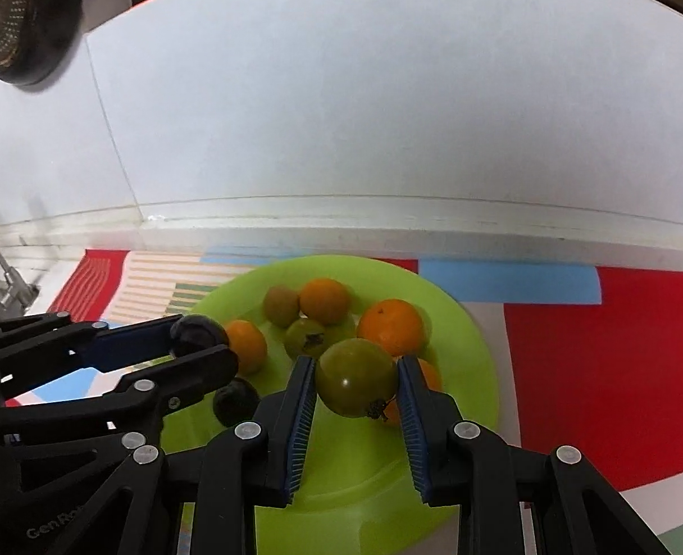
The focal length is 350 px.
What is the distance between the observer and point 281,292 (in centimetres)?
23.3

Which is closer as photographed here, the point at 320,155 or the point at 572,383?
the point at 572,383

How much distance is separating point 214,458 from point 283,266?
206 mm

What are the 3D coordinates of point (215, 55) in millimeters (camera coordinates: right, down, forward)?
(-90, -154, 194)

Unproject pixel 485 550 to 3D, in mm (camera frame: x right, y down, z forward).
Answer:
(24, 47, 42)

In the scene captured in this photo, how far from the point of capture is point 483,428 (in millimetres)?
76

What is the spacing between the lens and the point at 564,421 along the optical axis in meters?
0.165

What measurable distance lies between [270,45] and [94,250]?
0.303 m

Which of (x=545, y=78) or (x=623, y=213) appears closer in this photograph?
(x=545, y=78)

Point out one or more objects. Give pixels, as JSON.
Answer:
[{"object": "lime green plate", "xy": [458, 301]}]

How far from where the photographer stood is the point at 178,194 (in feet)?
0.937

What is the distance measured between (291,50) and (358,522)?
0.893ft

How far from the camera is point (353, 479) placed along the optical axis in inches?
6.27

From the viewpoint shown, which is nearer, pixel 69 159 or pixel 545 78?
pixel 545 78

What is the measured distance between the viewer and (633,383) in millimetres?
168

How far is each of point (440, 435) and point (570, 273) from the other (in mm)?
230

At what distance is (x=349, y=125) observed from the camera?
0.724 feet

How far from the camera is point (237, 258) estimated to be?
28.8 cm
